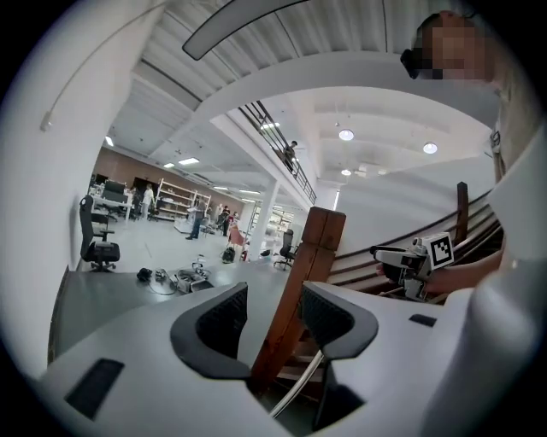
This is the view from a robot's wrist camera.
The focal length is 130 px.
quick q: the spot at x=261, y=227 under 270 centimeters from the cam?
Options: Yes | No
No
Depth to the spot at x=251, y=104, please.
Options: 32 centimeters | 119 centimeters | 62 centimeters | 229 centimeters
229 centimeters
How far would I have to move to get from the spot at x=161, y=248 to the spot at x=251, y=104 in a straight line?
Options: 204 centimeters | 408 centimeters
408 centimeters
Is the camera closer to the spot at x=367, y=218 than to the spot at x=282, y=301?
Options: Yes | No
No
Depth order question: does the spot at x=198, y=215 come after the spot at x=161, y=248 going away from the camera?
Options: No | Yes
Yes
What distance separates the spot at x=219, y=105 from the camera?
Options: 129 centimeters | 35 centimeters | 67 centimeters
129 centimeters
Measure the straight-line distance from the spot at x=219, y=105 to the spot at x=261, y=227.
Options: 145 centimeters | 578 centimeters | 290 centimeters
290 centimeters
